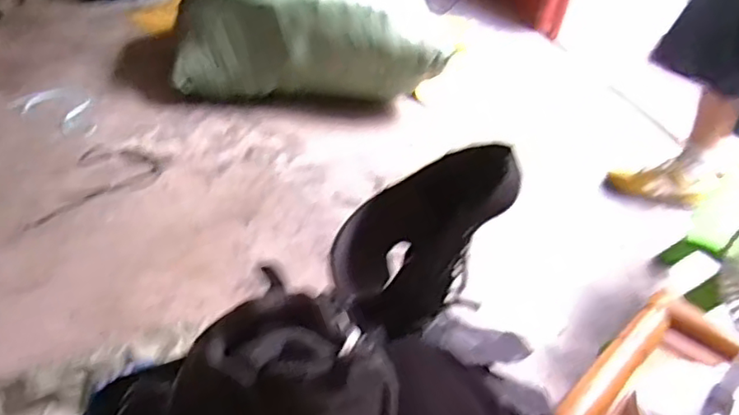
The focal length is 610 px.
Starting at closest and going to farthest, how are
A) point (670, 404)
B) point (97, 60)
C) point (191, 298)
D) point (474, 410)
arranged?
1. point (474, 410)
2. point (670, 404)
3. point (191, 298)
4. point (97, 60)

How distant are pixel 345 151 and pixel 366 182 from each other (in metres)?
0.11

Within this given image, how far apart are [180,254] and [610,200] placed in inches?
43.57

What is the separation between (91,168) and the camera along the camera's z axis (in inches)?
56.76

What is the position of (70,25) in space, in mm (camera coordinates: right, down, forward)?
(-1154, -701, 2217)

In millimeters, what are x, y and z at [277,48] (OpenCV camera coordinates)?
(-266, -446, 1677)

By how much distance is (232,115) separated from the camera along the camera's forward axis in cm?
173.0

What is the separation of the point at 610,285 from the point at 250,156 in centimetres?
89.4

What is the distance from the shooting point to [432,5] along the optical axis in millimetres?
2730

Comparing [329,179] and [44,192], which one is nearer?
[44,192]

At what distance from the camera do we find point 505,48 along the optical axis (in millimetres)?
2422

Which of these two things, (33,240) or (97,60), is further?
(97,60)

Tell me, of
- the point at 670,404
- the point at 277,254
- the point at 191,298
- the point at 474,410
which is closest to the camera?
the point at 474,410

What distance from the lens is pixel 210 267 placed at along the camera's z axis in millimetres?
1196

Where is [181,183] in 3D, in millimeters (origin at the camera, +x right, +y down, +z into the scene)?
(-446, -58, 1386)

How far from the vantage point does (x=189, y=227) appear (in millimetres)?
1302

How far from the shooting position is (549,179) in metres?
1.69

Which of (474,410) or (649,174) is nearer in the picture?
(474,410)

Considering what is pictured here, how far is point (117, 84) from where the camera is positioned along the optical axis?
5.621 feet

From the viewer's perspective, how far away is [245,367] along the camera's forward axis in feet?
1.16

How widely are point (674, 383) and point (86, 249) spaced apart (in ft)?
3.52

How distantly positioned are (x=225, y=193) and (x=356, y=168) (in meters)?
0.37

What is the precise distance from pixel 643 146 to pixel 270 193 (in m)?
1.04
